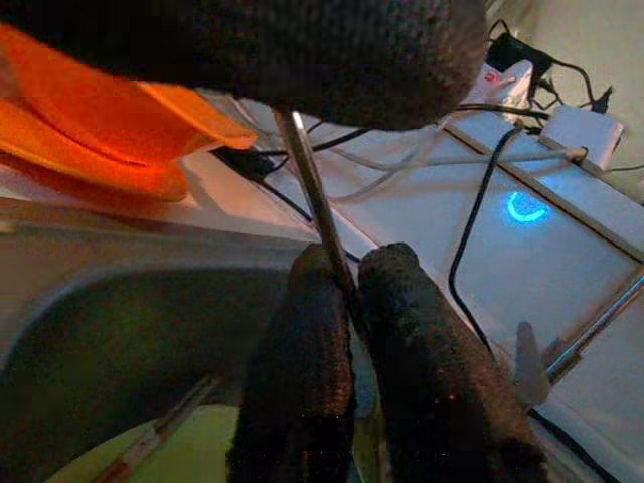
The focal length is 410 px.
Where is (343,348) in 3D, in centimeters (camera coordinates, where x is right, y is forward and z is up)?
(0.3, 6.2, -1.7)

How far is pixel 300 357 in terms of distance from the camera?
6.0cm

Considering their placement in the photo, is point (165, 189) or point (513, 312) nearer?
point (165, 189)

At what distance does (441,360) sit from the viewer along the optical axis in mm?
59

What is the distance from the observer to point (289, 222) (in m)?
0.486

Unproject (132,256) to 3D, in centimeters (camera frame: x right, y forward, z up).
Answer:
(-9.9, 21.0, -1.0)

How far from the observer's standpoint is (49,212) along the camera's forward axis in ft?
0.614

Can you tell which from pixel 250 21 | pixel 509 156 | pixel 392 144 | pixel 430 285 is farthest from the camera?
pixel 392 144

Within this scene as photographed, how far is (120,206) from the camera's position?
0.799ft

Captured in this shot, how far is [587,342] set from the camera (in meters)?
0.386

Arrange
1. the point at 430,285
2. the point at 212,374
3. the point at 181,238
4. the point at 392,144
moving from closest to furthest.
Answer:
the point at 430,285 → the point at 181,238 → the point at 212,374 → the point at 392,144

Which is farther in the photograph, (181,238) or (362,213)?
(362,213)

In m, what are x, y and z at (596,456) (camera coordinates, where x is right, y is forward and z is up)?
(0.284, 0.418, -0.228)

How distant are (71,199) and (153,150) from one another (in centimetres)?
8.4

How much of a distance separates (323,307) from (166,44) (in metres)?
0.045

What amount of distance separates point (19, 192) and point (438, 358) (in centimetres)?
20.5

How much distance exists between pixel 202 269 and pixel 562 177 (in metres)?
0.379

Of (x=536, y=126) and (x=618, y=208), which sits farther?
(x=536, y=126)

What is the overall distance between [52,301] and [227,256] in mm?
145

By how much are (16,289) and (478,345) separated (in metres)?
0.149

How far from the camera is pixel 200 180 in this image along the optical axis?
1.316ft

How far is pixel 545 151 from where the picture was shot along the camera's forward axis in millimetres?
424

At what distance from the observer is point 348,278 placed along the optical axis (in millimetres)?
84
